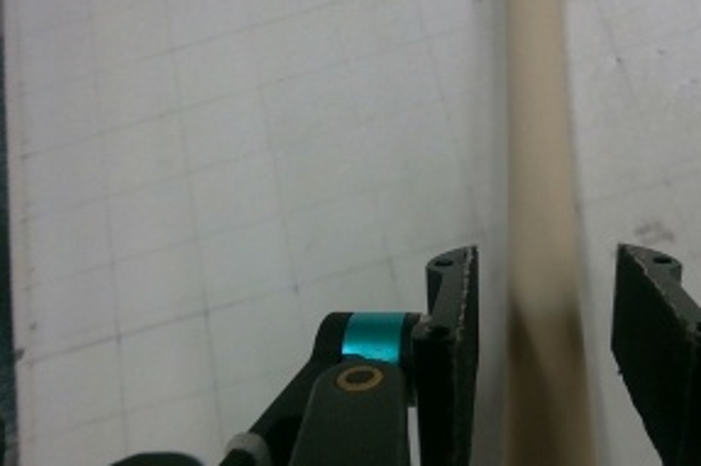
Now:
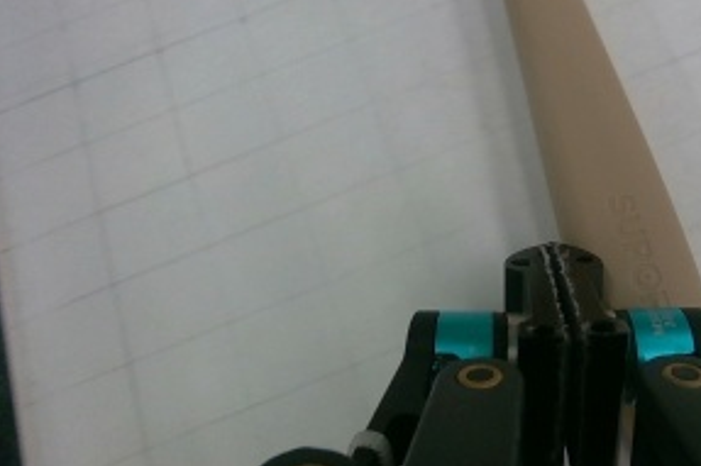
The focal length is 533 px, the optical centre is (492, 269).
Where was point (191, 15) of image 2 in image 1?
[241, 271]
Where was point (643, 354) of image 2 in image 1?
on the gripper
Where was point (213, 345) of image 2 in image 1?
out of view
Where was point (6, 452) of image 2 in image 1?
out of view
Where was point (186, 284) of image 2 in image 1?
out of view
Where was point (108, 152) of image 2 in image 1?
[144, 423]
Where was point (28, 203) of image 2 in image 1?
out of view
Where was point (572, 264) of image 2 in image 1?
on the gripper
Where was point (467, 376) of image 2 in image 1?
on the gripper
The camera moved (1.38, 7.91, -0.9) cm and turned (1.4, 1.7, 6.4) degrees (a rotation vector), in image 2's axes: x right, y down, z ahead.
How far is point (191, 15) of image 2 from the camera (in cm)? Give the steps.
In image 1: (241, 271)
Lens distortion: small
With the camera's turn undone = (241, 271) rotated by (-1.4, -1.7, -6.4) degrees = (224, 313)
Disparity in y = 313 - 15 = 298 px
Pixels from centre = 313 - 269 = 44 px
Depth = (focal length * move down - pixels from centre * move ahead) / disparity = (533 * 7.91 - 44 * (-0.9)) / 298 = (4216.03 - (-39.6)) / 298 = 4255.63 / 298 = 14.3 cm
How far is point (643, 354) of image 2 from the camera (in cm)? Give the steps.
In image 1: it moves with the camera, so can't triangulate
Estimated depth: about 7.3 cm
